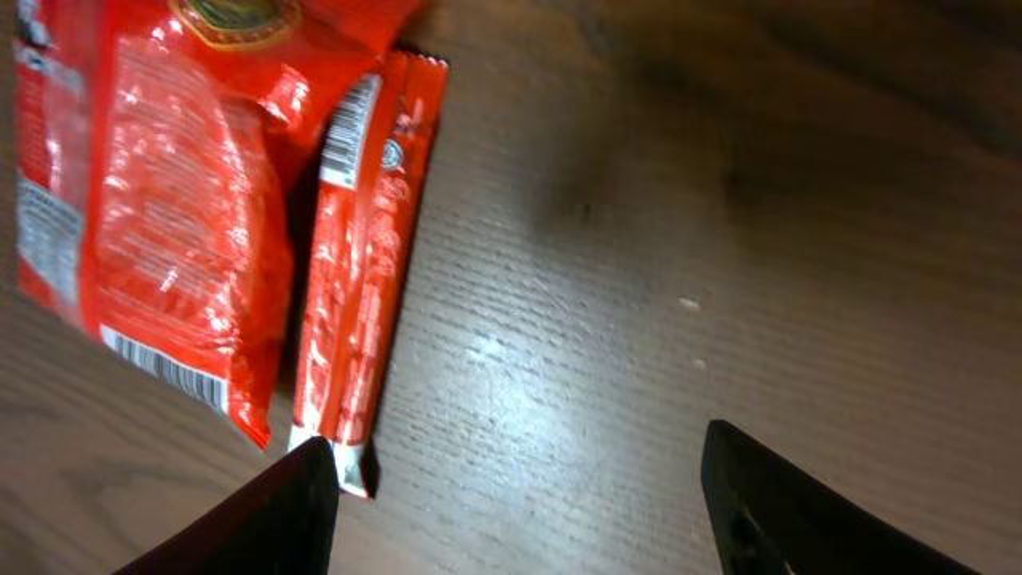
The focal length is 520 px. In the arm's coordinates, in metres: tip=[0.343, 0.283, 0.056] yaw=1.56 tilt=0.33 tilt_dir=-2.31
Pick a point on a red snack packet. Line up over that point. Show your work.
Red snack packet: pixel (385, 118)
Spot straight below the gripper: (561, 355)
Error right in the image ≈ -0.050 m
Error up in the image ≈ 0.069 m
Image right, in the arm's axes = (cos(yaw), sin(yaw)) = (cos(1.56), sin(1.56)) = (0.011, 1.000)
Image up, in the arm's axes = (-sin(yaw), cos(yaw)) = (-1.000, 0.011)
Move = error right × image right + error up × image up = -0.050 × (0.011, 1.000) + 0.069 × (-1.000, 0.011) = (-0.070, -0.049) m
Goal = tip + move = (0.343, 0.283) + (-0.070, -0.049) = (0.273, 0.234) m
Distance to move = √((-0.070)² + (-0.049)²) = 0.085 m
Already lined up (within 0.02 m)? 0.085 ≥ 0.02, so no
